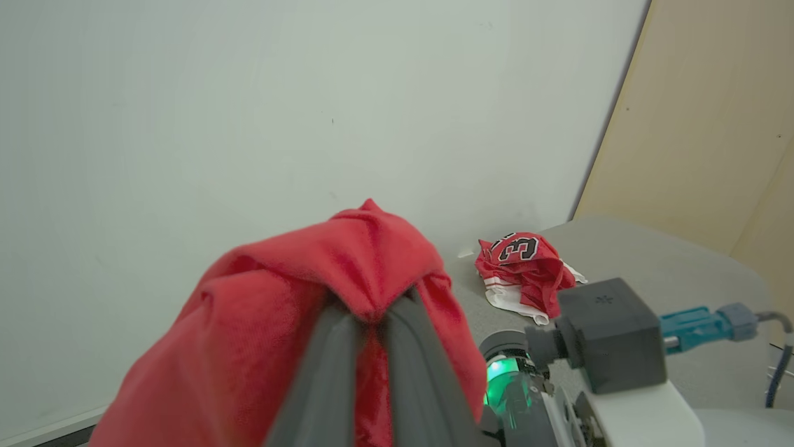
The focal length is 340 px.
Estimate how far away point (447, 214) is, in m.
1.03
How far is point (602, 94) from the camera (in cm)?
130.3
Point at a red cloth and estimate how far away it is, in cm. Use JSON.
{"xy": [518, 258], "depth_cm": 56.4}
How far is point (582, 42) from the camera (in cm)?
109.8
